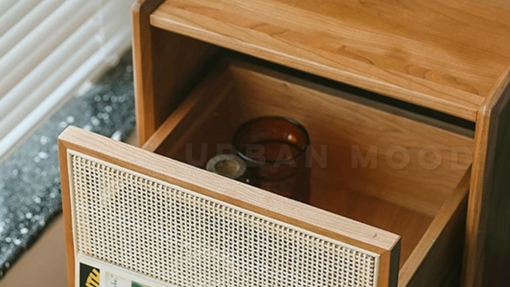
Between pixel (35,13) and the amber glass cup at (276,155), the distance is 0.38 metres.
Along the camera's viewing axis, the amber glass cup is 1.75 metres out.
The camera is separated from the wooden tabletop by 1.66 metres.
